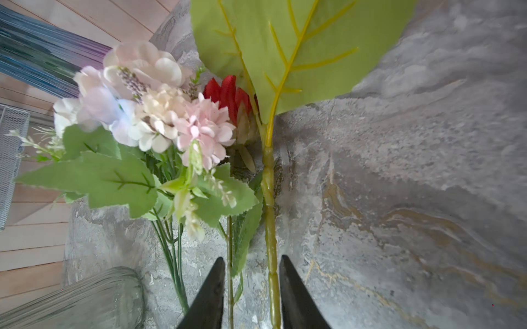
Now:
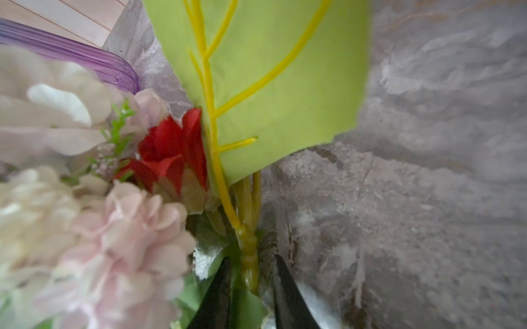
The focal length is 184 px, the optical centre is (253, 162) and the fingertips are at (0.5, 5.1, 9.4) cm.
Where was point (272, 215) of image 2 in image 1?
[278, 149]
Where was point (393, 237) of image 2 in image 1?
[347, 138]
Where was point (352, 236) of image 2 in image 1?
[326, 145]
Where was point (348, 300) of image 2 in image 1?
[326, 182]
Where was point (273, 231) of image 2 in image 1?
[279, 159]
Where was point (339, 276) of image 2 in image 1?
[320, 171]
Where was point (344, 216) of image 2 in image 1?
[321, 136]
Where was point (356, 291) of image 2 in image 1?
[329, 175]
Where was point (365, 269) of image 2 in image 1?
[334, 161]
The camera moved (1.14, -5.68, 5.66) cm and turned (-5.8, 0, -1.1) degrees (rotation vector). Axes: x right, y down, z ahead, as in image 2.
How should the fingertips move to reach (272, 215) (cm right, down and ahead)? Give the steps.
Same point in image 1: (278, 149)
Lens distortion: small
With the camera's turn undone = (278, 149) rotated by (5.8, 0, 1.1) degrees = (279, 131)
Parallax in y = 131 − 215 = -84 px
Pixels from centre = 131 − 162 = -31 px
Depth = (focal length × move down − pixels from centre × move ahead) ÷ parallax = (184 × (-5.68) − (-31) × 5.66) ÷ (-84) = (-1045.12 − (-175.46)) ÷ (-84) = -869.66 ÷ (-84) = 10.4 cm
Right of the camera ≈ 1.1 cm
Down from the camera ≈ 2.8 cm
Offset = (right, down, depth) − fingertips = (1.1, 2.8, 10.4) − (0.5, 5.1, 9.4) = (0.6, -2.3, 1.0) cm
Would closing now pinch that exact spot? no
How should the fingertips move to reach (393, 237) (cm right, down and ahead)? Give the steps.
Same point in image 1: (347, 138)
Lens distortion: small
With the camera's turn undone = (347, 138) rotated by (5.8, 0, 1.1) degrees = (349, 121)
Parallax in y = 121 − 237 = -116 px
Pixels from centre = 121 − 162 = -41 px
Depth = (focal length × move down − pixels from centre × move ahead) ÷ parallax = (184 × (-5.68) − (-41) × 5.66) ÷ (-116) = (-1045.12 − (-232.06)) ÷ (-116) = -813.06 ÷ (-116) = 7.0 cm
Right of the camera ≈ 5.4 cm
Down from the camera ≈ 2.7 cm
Offset = (right, down, depth) − fingertips = (5.4, 2.7, 7.0) − (0.5, 5.1, 9.4) = (4.9, -2.4, -2.4) cm
Would closing now pinch that exact spot? no
